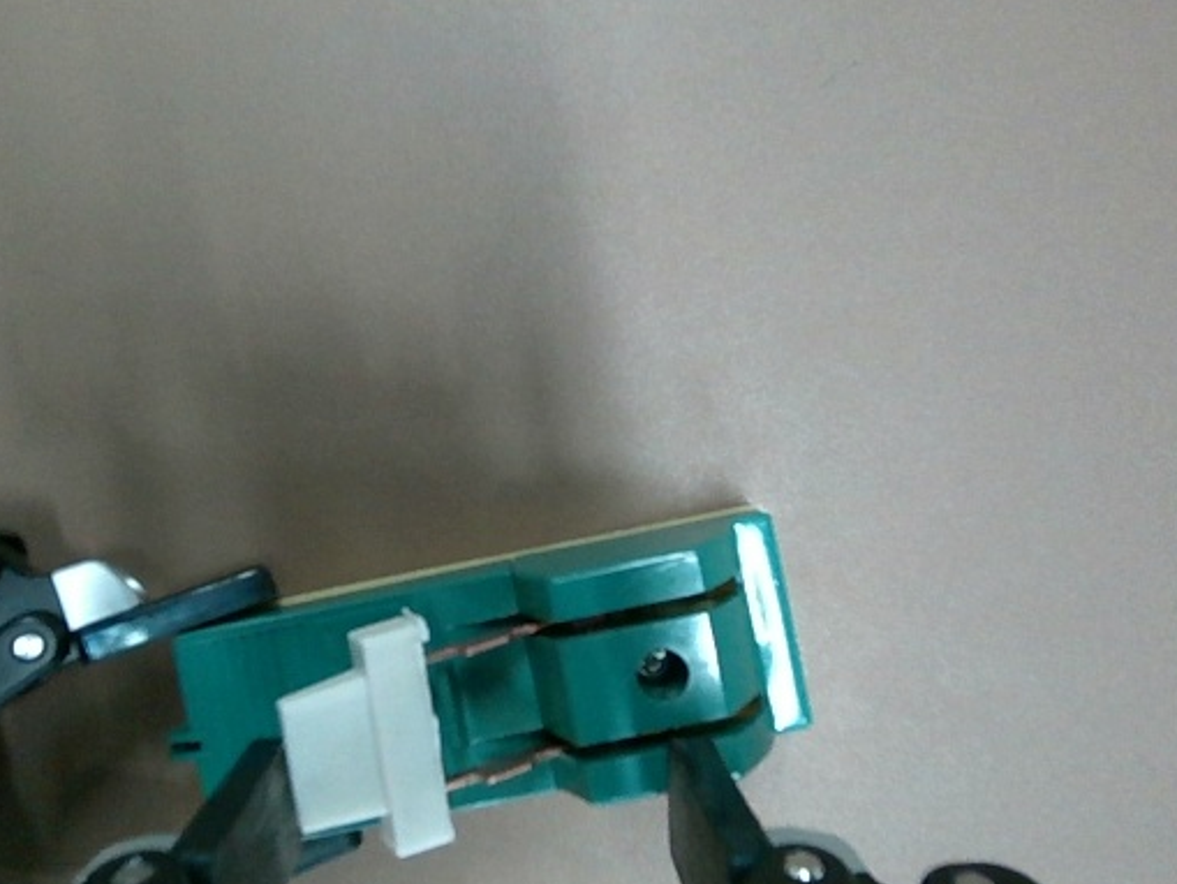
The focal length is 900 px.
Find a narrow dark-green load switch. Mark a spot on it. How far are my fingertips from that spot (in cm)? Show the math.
Where the fingertips would meet: pixel (488, 785), depth ≈ 16.4 cm
Narrow dark-green load switch: pixel (426, 697), depth ≈ 15.1 cm
Forward = object depth − fingertip depth = 15.1 − 16.4 = -1.3 cm
Right of the fingertips ≈ -1.0 cm
Down from the fingertips ≈ -1.9 cm
Distance = √(forward² + right² + down²) = √((-1.3)² + (-1.0)² + (-1.9)²) = 2.5 cm
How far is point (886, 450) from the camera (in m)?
0.199
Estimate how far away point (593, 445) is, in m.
0.199
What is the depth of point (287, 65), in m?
0.198
